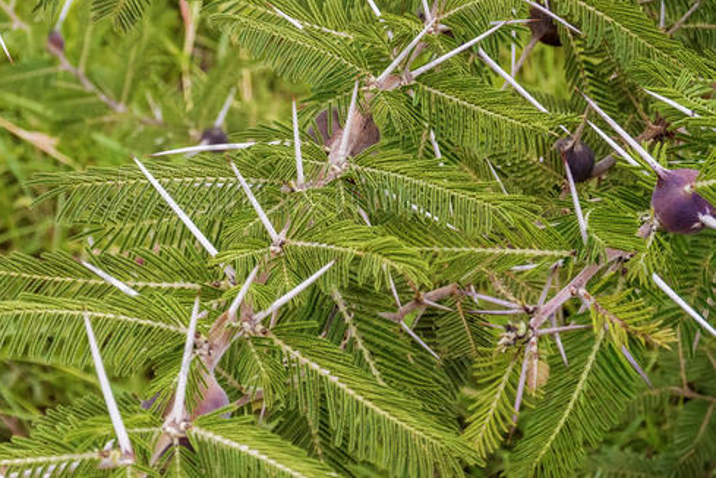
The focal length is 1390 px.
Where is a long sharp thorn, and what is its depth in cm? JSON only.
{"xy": [107, 390], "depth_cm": 41.3}
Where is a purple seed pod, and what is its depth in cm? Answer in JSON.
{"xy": [680, 203], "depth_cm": 48.5}
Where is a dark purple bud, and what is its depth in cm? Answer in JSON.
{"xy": [336, 129], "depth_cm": 57.1}
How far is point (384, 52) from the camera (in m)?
0.54
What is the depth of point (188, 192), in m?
0.52
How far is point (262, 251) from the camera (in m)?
0.47
